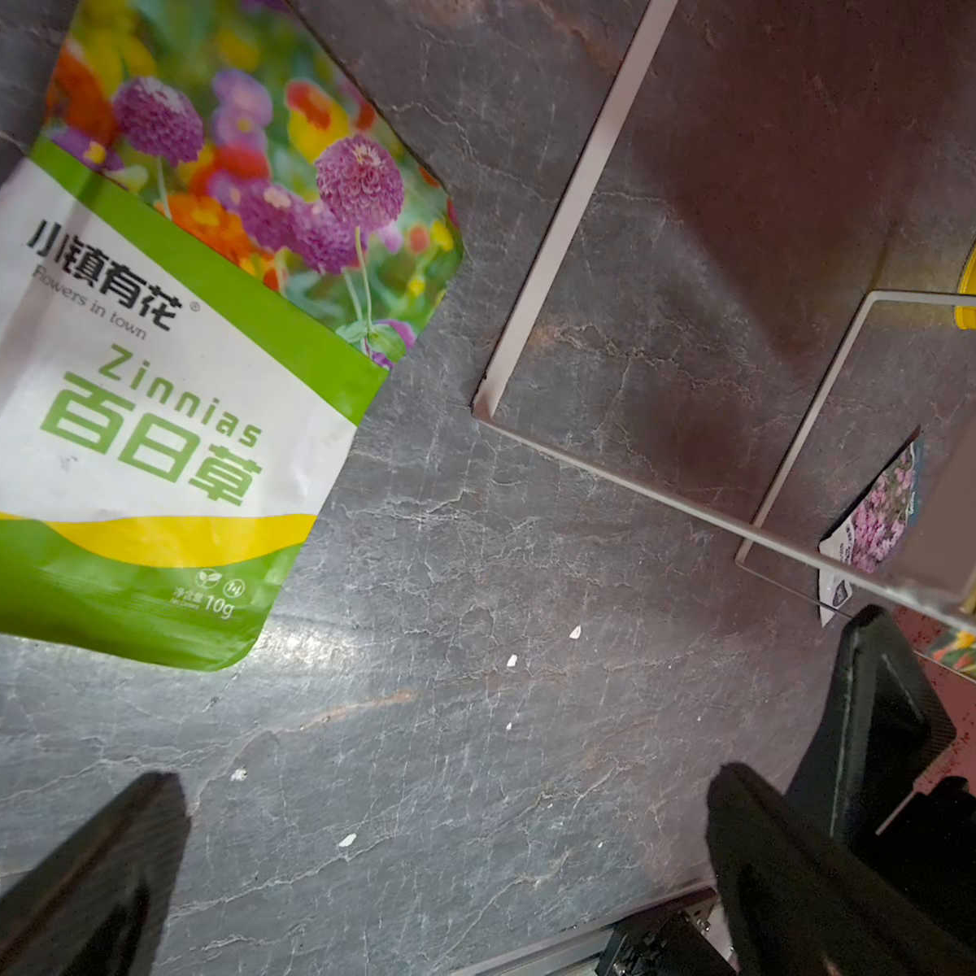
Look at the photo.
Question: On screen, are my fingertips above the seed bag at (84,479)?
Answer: No.

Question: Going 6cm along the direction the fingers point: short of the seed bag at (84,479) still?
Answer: Yes.

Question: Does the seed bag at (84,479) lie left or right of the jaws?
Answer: Left.

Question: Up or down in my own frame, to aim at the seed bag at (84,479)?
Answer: Up.

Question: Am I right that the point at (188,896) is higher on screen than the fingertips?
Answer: No.

